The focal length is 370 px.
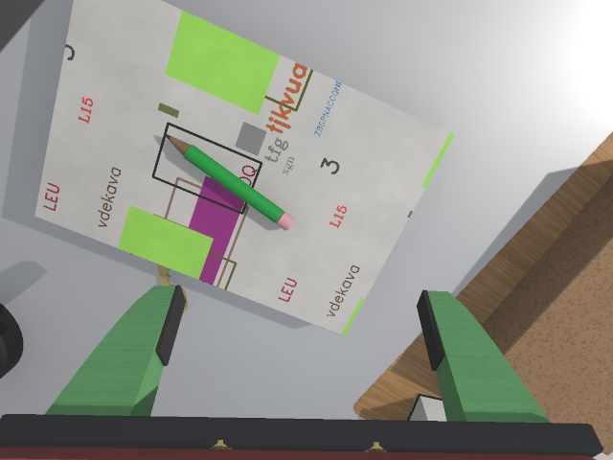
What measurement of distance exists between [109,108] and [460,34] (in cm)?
21.4

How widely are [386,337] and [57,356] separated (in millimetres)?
275

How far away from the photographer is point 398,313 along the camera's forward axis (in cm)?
29.0

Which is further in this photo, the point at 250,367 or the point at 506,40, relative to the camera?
the point at 250,367

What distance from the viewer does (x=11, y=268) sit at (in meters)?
0.29

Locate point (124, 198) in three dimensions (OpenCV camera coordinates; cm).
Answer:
(-11.7, -2.0, 24.1)

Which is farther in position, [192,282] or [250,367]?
[250,367]

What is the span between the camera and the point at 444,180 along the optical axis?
0.26 meters

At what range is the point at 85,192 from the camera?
24.0 cm

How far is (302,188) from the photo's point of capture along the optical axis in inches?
9.20

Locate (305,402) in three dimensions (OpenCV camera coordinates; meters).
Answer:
(-0.001, 0.149, 0.323)

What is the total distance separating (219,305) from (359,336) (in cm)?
11.4

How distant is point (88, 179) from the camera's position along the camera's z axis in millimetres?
237

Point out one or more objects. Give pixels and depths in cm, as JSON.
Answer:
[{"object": "book", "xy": [250, 129], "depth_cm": 22.3}, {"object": "pen", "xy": [233, 183], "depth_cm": 22.5}]

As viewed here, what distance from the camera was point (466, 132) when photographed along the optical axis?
0.24 m

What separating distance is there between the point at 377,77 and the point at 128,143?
0.16 metres

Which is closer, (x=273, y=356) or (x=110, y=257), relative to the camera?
(x=110, y=257)

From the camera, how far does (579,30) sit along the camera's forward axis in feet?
0.73
